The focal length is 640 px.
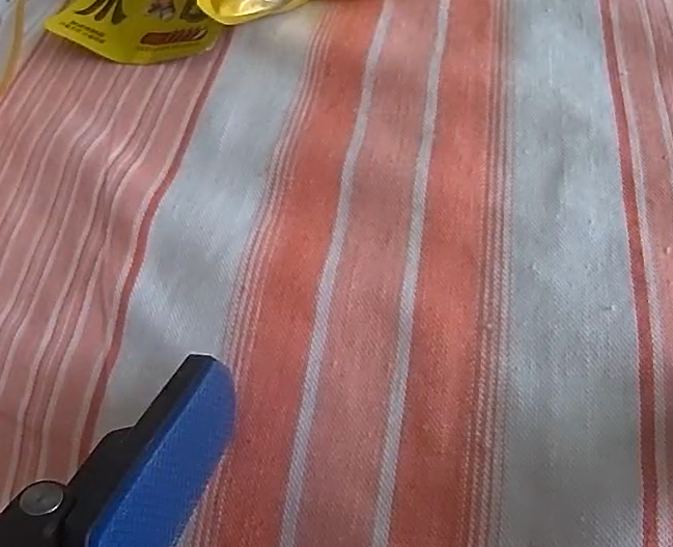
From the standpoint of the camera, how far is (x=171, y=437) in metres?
0.097

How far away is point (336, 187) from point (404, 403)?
0.053m

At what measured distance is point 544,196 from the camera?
0.133 m

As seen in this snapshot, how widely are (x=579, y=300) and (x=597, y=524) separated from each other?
0.044 m

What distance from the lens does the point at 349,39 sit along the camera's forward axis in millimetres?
169

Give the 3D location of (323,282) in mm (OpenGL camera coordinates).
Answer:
(-3, -2, -133)

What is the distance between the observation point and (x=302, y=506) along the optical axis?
0.112 metres

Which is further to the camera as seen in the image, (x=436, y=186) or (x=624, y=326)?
(x=436, y=186)

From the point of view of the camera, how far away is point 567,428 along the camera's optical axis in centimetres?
10.8

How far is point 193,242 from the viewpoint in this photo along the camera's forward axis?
0.476 feet

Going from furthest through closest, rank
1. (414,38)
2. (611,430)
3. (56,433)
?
1. (414,38)
2. (56,433)
3. (611,430)

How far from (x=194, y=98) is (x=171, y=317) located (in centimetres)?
6.6

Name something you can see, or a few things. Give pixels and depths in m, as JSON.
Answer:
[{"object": "striped tablecloth", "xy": [562, 142], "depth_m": 0.139}]

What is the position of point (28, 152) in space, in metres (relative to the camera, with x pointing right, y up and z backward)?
(-0.093, 0.032, -0.174)

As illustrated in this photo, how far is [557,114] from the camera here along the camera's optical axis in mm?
142

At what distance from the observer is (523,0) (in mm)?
166

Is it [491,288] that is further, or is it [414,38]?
[414,38]
